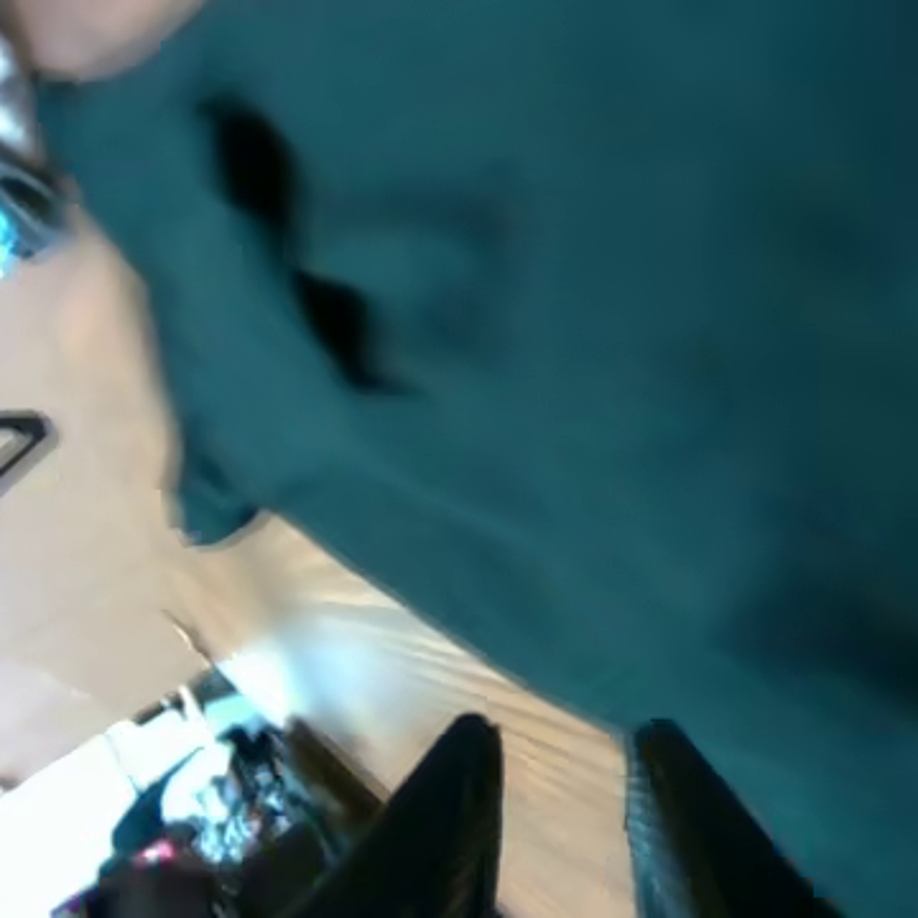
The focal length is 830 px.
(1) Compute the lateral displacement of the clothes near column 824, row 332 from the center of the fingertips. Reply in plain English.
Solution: Seen from the wrist camera, the clothes near column 824, row 332 are offset from the fingertips by 3.5 centimeters to the right.
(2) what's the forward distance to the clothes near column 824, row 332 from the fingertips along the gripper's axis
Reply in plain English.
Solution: Along where the gripper points, the separation between its tips and the clothes near column 824, row 332 is 3.4 centimeters.
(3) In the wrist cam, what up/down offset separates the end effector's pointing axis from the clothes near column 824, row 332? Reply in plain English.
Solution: Looking through the wrist camera, the vertical separation between the gripper's forward line and the clothes near column 824, row 332 is 4.1 centimeters up.
